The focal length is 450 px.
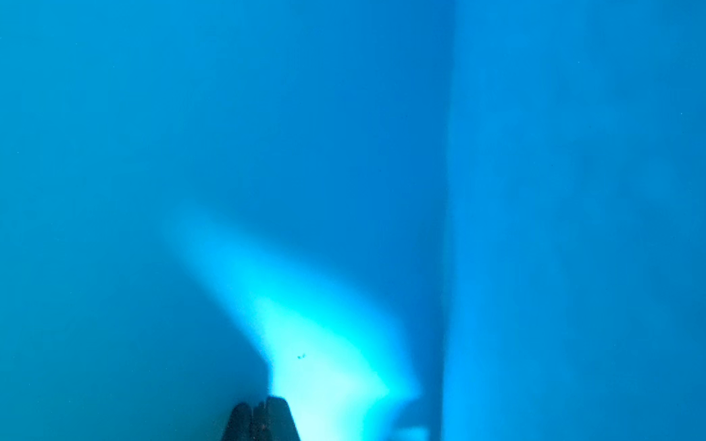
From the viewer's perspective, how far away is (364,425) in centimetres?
12.2

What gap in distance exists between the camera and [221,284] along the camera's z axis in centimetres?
7.4

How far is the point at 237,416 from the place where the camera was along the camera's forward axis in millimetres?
89

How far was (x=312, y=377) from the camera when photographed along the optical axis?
0.101 meters

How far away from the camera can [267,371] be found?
0.091m

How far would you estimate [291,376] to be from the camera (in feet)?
0.316

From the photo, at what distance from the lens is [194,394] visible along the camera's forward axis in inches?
3.19
